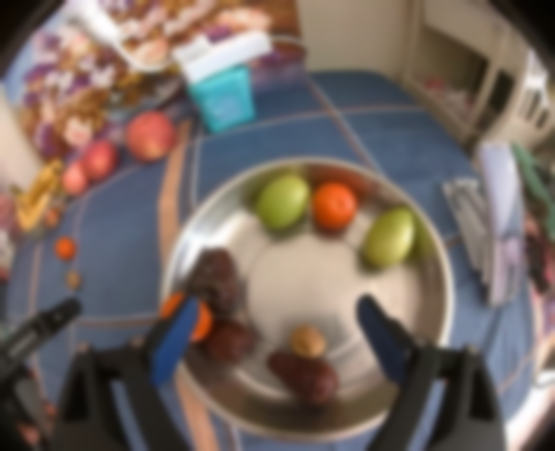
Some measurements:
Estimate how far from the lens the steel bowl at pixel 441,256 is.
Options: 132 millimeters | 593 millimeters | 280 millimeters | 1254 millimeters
132 millimeters
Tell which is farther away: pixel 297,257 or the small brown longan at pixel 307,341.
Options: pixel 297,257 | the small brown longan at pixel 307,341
pixel 297,257
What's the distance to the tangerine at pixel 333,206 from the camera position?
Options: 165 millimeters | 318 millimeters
165 millimeters
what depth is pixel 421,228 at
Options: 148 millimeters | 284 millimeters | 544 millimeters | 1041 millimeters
148 millimeters
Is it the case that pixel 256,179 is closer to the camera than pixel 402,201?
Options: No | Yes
No
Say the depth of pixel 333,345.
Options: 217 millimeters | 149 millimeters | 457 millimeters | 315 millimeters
149 millimeters
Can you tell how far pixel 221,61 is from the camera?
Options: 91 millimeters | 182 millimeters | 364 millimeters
182 millimeters
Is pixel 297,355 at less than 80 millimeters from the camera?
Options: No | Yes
No
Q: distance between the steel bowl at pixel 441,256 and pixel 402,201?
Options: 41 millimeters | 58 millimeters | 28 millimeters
58 millimeters
